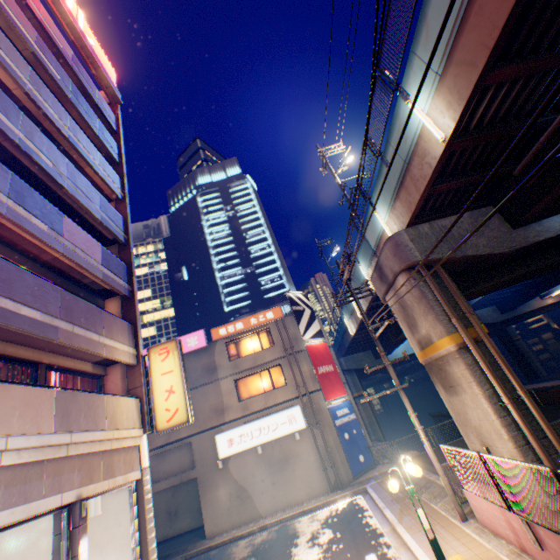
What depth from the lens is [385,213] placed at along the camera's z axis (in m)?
12.1

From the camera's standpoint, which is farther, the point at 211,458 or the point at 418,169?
the point at 211,458

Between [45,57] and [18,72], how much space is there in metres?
3.34

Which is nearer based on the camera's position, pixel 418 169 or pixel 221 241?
pixel 418 169

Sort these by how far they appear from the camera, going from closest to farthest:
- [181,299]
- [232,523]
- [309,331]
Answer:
[232,523], [309,331], [181,299]

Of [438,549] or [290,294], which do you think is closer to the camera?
[438,549]

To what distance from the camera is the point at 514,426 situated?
8.30m

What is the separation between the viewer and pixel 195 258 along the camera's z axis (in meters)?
59.8

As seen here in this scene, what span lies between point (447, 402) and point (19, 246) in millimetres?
16315

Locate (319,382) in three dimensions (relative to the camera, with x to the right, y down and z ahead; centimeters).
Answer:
(292, 754, 2055)

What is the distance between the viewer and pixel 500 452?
8.64m

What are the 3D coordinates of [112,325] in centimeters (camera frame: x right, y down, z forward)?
(-648, 174, 1083)

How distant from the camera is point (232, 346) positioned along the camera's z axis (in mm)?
22594

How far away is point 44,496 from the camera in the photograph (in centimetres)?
641

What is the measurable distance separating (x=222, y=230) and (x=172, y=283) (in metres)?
15.6

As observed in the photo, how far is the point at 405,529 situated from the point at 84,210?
17562 mm

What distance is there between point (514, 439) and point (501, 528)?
230 cm

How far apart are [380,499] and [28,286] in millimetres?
16222

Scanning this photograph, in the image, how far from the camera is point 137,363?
11.7 m

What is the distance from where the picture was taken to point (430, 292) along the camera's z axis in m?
10.2

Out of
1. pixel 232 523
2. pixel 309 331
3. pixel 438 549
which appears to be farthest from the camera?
pixel 309 331

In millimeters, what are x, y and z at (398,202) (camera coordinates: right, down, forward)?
(4608, -3010, 10883)

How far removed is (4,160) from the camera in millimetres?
9820
